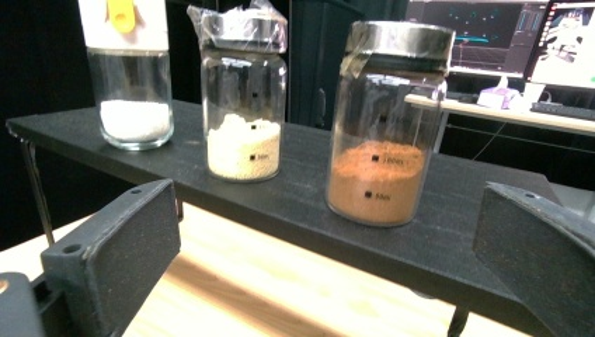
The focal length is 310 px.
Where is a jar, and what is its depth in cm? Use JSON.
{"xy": [397, 52], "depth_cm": 14.3}
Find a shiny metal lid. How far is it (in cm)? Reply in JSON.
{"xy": [414, 40], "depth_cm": 14.0}
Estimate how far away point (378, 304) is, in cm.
40.1
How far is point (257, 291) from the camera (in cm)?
40.8
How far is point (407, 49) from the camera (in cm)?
14.1
